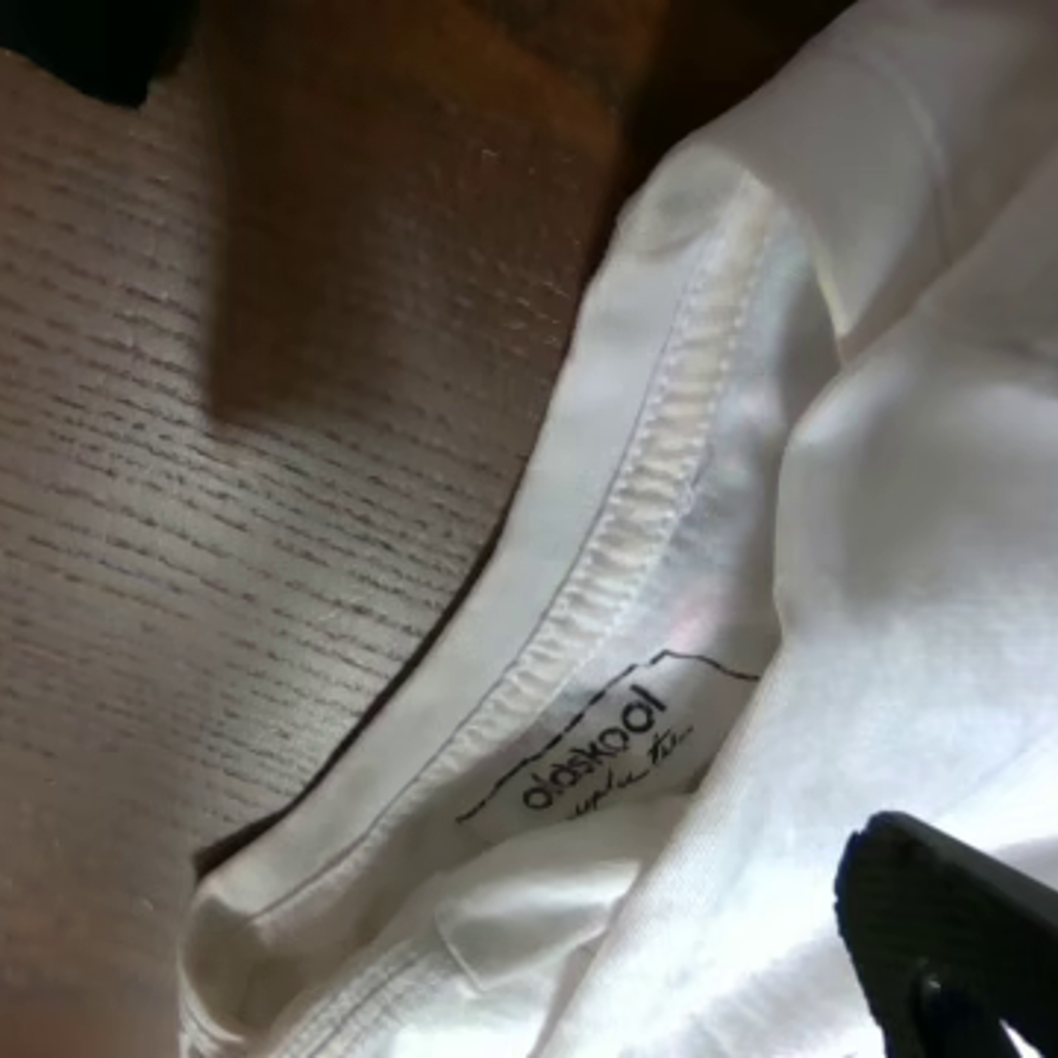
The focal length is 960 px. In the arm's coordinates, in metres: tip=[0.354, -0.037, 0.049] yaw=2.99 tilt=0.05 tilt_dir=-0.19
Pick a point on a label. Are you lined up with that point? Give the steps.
Label: at (633, 747)
Spot straight below the gripper: (408, 578)
Error right in the image ≈ 0.036 m
Error up in the image ≈ -0.027 m
Image right, in the arm's axes = (cos(yaw), sin(yaw)) = (cos(2.99), sin(2.99)) = (-0.989, 0.151)
Image up, in the arm's axes = (-sin(yaw), cos(yaw)) = (-0.151, -0.989)
Move = error right × image right + error up × image up = 0.036 × (-0.989, 0.151) + (-0.027) × (-0.151, -0.989) = (-0.032, 0.032) m
Target = tip + move = (0.354, -0.037) + (-0.032, 0.032) = (0.322, -0.005) m
Length of the move = √((-0.032)² + 0.032²) = 0.045 m
Lined up (within 0.02 m)? 0.045 ≥ 0.02, so no
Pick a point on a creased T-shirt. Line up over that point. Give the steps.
Creased T-shirt: at (906, 574)
Spot straight below the gripper: (408, 578)
Error right in the image ≈ 0.059 m
Error up in the image ≈ 0.019 m
Image right, in the arm's axes = (cos(yaw), sin(yaw)) = (cos(2.99), sin(2.99)) = (-0.989, 0.151)
Image up, in the arm's axes = (-sin(yaw), cos(yaw)) = (-0.151, -0.989)
Move = error right × image right + error up × image up = 0.059 × (-0.989, 0.151) + 0.019 × (-0.151, -0.989) = (-0.061, -0.010) m
Target = tip + move = (0.354, -0.037) + (-0.061, -0.010) = (0.293, -0.047) m
Length of the move = √((-0.061)² + (-0.010)²) = 0.062 m
Already lined up (within 0.02 m)? 0.062 ≥ 0.02, so no
